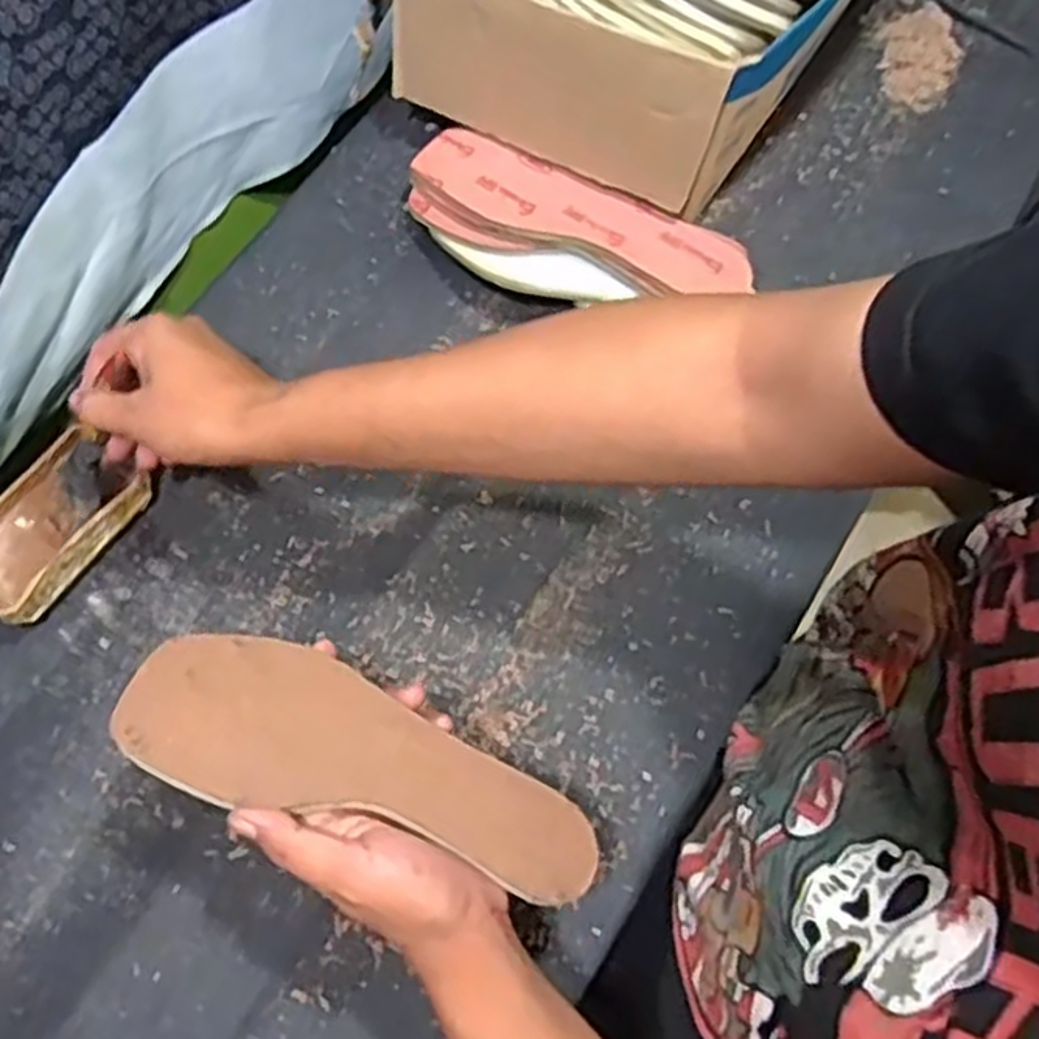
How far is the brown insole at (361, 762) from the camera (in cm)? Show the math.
Endpoints: (118, 699), (599, 846)
Actual size: about 25.2 cm
Apparent size = sqrt((599 - 118)^2 + (846 - 699)^2) = 503 px
Focal length: about 970 px
Depth = focal length * actual size / apparent size = 970 * 25.2 / 503 = 48.6 cm
